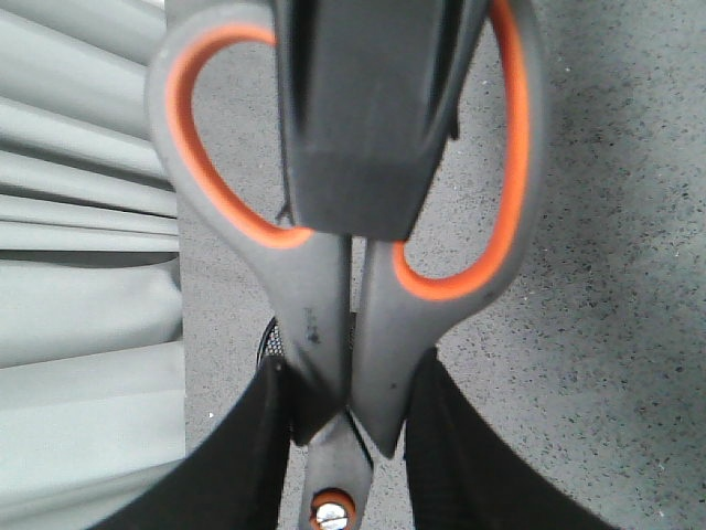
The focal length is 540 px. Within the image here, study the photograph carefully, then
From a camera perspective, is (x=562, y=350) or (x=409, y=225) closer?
(x=409, y=225)

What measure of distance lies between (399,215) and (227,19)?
0.042m

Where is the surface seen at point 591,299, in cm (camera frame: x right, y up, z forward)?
(14.6, -3.5, 33.5)

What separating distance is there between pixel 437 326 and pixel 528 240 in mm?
23

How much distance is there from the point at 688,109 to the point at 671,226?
6.9 centimetres

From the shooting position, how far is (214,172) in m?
0.098

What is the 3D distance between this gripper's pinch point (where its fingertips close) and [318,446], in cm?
1.3

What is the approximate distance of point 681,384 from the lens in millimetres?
297

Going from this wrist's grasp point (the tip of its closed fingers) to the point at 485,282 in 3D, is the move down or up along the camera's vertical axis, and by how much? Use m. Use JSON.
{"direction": "up", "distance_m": 0.026}

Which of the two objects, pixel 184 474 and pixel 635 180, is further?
pixel 635 180

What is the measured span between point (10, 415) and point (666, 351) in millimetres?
497

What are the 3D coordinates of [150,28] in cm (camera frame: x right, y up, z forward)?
(-28.6, 30.2, 77.2)

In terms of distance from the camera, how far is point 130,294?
0.634 m

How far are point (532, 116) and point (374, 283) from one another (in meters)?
0.039

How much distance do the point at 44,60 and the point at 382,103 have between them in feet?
2.291

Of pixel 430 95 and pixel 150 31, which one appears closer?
pixel 430 95

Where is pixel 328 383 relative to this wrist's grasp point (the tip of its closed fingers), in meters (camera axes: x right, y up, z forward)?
(-0.005, 0.005, -0.008)

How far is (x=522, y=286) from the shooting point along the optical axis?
0.366 m

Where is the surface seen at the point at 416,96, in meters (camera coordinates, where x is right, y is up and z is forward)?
(0.009, 0.021, 0.078)

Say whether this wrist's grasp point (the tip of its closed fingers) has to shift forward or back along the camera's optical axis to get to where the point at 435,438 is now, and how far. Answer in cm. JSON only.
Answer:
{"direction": "back", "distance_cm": 2.9}

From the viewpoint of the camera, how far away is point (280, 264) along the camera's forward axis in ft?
0.320

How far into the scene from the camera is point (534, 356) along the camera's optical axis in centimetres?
35.2

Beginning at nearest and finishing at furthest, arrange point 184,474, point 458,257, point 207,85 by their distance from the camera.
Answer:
1. point 184,474
2. point 458,257
3. point 207,85

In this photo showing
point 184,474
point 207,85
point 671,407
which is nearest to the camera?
point 184,474

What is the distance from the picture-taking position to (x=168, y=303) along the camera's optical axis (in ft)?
2.193

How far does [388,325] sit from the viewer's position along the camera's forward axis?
102 mm

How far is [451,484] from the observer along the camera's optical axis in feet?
0.251
